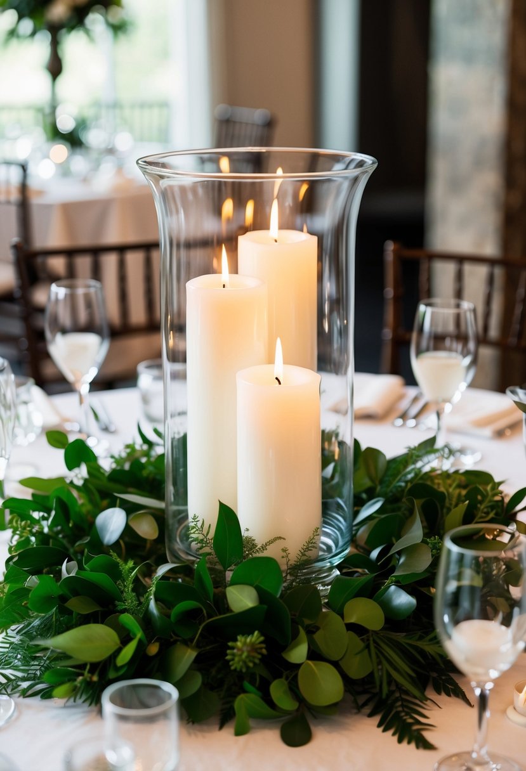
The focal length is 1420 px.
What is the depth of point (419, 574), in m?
1.09
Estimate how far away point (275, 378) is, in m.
1.10
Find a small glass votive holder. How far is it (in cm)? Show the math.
Location: (26, 413)
Opposite edges: (24, 376), (27, 445)
Span in pixels = sqrt((27 - 24)^2 + (445 - 376)^2) = 69 px
Physical span: about 7.6 cm
Depth = focal length * physical span / span in pixels = 1420 * 7.6 / 69 = 156.4 cm
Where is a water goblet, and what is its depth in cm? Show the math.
Location: (77, 335)
Opposite edges: (72, 278), (91, 445)
Span in pixels = sqrt((91 - 72)^2 + (445 - 278)^2) = 168 px
Physical span: about 18.8 cm
Depth = focal length * physical span / span in pixels = 1420 * 18.8 / 168 = 158.9 cm
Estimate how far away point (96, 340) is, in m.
1.58
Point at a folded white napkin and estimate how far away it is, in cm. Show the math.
Location: (483, 413)
Opposite edges: (447, 417), (521, 411)
Span in pixels = sqrt((521 - 447)^2 + (417 - 411)^2) = 74 px
Physical span: about 8.3 cm
Depth = focal length * physical span / span in pixels = 1420 * 8.3 / 74 = 159.3 cm
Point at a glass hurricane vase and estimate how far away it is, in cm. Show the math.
Location: (233, 329)
Opposite edges: (251, 147), (285, 570)
Span in pixels = sqrt((285 - 251)^2 + (570 - 147)^2) = 424 px
Physical span: about 33.5 cm
Depth = focal length * physical span / span in pixels = 1420 * 33.5 / 424 = 112.2 cm
